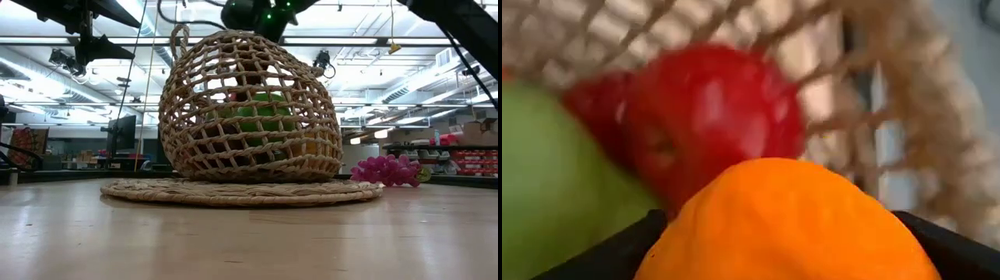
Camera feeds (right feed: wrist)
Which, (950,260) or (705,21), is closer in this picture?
(950,260)

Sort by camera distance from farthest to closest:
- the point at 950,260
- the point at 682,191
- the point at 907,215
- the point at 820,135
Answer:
the point at 820,135
the point at 682,191
the point at 907,215
the point at 950,260

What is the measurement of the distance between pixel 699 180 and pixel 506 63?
159mm

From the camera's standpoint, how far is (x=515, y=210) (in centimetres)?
12.0

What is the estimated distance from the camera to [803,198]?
79mm

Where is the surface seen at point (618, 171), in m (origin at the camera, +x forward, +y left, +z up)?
(0.144, 0.054, -0.013)

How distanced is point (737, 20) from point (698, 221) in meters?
0.119

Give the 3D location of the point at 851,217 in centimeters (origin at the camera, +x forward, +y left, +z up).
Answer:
(7.8, -2.2, -1.7)

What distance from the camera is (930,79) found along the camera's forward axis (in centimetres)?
11.9

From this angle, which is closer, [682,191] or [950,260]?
[950,260]

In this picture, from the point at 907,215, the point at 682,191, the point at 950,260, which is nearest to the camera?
the point at 950,260

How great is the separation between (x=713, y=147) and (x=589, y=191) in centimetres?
5.3

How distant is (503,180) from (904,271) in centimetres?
12.7

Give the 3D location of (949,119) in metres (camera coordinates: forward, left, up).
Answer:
(0.121, -0.067, 0.007)

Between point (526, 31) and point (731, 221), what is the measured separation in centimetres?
18.5

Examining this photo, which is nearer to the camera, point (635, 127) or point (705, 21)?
point (635, 127)

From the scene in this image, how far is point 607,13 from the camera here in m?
0.192

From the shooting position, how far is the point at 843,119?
0.532ft

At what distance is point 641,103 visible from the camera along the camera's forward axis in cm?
12.9

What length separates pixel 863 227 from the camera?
76 mm

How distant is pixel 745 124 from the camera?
12.1 centimetres

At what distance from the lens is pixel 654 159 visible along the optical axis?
131 mm

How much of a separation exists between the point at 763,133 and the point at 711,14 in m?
0.082
